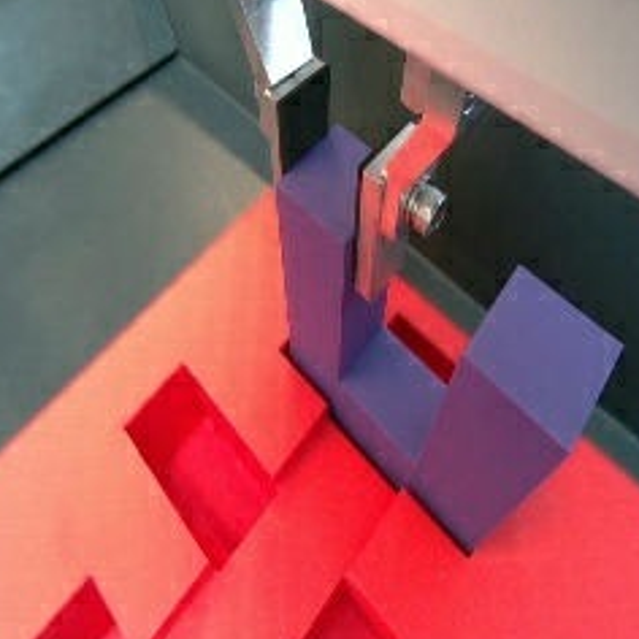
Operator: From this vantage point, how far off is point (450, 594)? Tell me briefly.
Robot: About 153 mm from the camera.
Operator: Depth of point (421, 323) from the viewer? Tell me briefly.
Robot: Approximately 204 mm.
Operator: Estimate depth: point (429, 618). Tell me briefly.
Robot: About 150 mm.
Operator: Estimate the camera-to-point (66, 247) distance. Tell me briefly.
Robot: 303 mm, roughly.
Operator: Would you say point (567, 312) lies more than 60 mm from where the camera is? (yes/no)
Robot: yes
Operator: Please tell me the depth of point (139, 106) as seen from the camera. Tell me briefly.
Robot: Looks like 371 mm.
